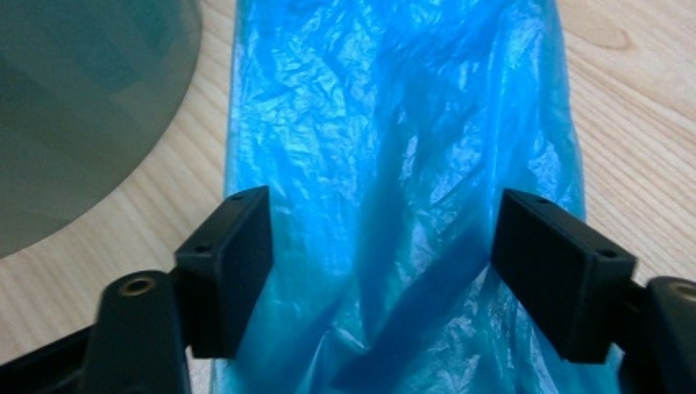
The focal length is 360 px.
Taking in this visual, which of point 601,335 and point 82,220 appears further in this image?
point 82,220

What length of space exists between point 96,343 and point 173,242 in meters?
0.061

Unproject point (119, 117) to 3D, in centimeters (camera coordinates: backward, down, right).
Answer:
(-9.7, -2.2, -6.3)

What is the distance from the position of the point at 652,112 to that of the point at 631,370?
103 millimetres

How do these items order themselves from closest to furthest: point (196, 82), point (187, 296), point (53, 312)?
point (187, 296) → point (53, 312) → point (196, 82)

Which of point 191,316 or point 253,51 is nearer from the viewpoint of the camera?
point 191,316

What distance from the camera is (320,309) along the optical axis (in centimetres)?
10.1

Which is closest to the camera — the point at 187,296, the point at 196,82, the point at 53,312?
the point at 187,296

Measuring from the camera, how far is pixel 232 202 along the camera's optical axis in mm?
82

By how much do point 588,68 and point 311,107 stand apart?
0.101m

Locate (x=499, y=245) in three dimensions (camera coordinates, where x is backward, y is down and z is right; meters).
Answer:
(-0.090, 0.012, 0.038)

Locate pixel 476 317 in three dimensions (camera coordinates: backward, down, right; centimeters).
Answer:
(-10.1, 3.5, 3.7)

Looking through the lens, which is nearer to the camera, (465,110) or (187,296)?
(187,296)

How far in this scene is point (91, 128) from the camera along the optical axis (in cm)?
9.1

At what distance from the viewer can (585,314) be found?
64 millimetres

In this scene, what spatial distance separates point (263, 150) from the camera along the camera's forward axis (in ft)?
0.378

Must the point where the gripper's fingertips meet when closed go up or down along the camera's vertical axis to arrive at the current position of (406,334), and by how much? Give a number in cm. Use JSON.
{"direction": "down", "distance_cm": 3.2}

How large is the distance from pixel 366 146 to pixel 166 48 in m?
0.067

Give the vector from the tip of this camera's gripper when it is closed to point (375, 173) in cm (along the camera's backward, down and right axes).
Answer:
(-0.1, -1.4, 0.0)

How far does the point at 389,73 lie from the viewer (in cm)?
12.4

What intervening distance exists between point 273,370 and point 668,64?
0.170 metres

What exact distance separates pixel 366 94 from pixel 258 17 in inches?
2.00

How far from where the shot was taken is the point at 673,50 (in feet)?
0.429

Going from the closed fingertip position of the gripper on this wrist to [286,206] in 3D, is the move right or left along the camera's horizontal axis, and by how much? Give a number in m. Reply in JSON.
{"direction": "left", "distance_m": 0.028}

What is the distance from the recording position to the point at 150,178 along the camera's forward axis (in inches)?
4.40

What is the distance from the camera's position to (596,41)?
131mm

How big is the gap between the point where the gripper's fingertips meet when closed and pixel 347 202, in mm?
10
